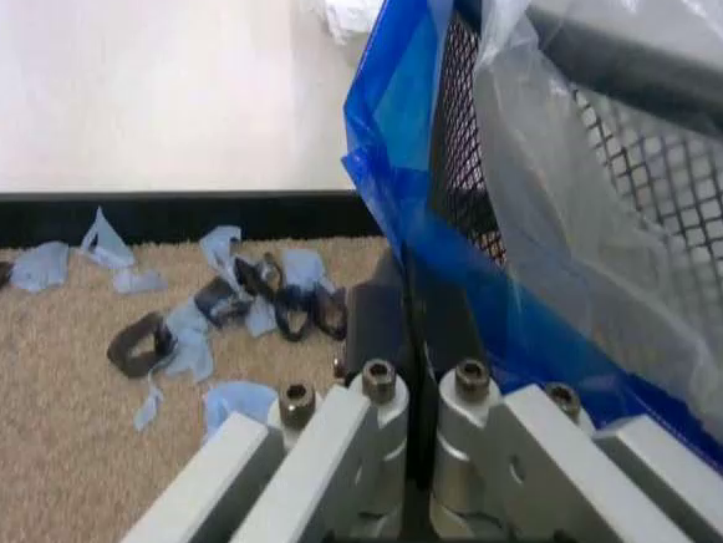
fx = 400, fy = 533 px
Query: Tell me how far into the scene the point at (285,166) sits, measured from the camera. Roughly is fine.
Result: 48cm
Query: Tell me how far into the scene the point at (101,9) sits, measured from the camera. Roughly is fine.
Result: 37cm
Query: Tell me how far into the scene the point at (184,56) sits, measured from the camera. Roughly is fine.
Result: 40cm
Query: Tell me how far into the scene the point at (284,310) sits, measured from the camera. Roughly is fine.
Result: 43cm
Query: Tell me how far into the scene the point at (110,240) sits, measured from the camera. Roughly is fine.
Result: 45cm
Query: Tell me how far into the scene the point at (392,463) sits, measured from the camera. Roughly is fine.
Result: 9cm
